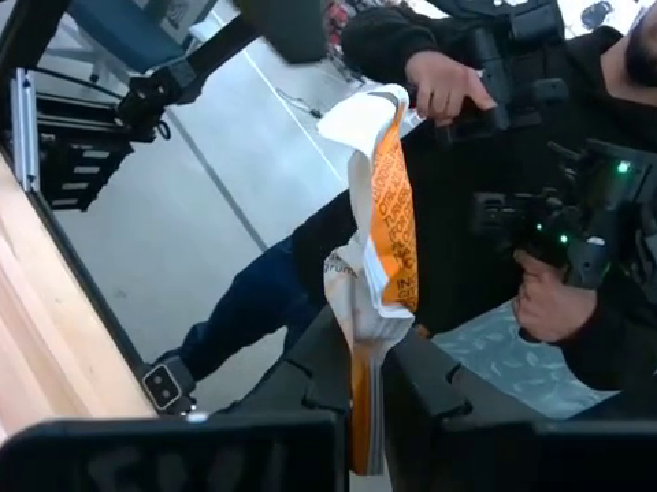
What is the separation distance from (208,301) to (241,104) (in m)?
2.084

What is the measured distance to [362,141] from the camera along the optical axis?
0.276 feet

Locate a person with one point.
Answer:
[464,226]

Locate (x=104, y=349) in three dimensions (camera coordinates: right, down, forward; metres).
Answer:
(-0.262, 0.121, 0.512)

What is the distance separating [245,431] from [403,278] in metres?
0.052

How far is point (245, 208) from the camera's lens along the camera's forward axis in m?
2.613

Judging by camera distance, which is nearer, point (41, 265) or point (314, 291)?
point (41, 265)

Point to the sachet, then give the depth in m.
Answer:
(372, 260), 0.081 m

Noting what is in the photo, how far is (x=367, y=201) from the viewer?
0.082 meters

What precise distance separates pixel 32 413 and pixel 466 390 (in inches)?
19.13

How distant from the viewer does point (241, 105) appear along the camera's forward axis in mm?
3469

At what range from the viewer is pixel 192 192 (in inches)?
91.91

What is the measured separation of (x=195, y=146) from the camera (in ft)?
8.626

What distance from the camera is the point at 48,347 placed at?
0.467m

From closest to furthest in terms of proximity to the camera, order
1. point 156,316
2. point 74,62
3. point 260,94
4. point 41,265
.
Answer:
point 41,265
point 156,316
point 74,62
point 260,94

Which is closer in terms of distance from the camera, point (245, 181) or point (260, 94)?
point (245, 181)

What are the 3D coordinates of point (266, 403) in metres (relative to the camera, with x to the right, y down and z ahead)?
(-0.009, 0.022, 0.062)

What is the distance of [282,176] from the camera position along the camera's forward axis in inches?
127.46

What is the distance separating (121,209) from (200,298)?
0.506 metres
